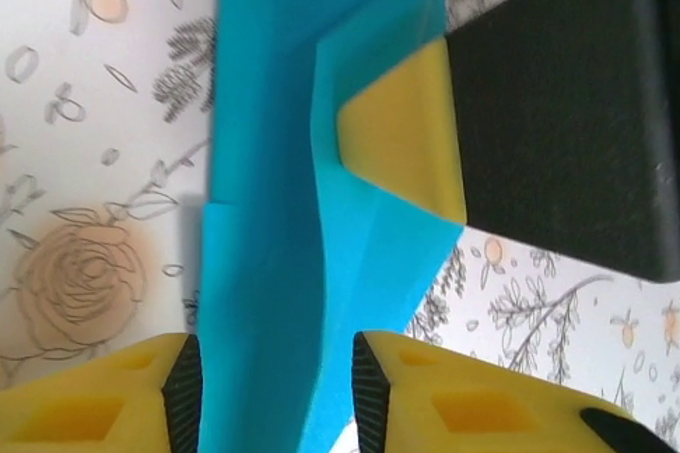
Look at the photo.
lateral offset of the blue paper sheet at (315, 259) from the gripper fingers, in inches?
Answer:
Close to 0.4 in right.
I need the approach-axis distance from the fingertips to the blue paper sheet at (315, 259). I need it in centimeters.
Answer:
Estimated 4.7 cm.
